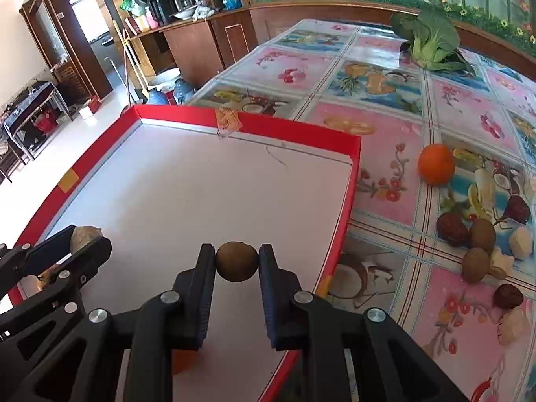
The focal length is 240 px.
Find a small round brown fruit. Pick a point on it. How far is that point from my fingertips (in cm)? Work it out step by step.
Where the fingertips would meet: at (238, 255), depth ≈ 12.9 cm
Small round brown fruit: at (235, 259), depth ≈ 10.9 cm
Ahead = object depth − fingertip depth = 10.9 − 12.9 = -2.0 cm
Right of the fingertips ≈ -0.1 cm
Down from the fingertips ≈ -0.4 cm
Straight-line distance = √(ahead² + right² + down²) = √((-2.0)² + (-0.1)² + (-0.4)²) = 2.0 cm
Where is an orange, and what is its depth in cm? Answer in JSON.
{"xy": [436, 166], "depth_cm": 13.3}
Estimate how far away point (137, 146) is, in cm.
25.5
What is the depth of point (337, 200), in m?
0.162
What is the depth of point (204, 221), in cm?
17.3
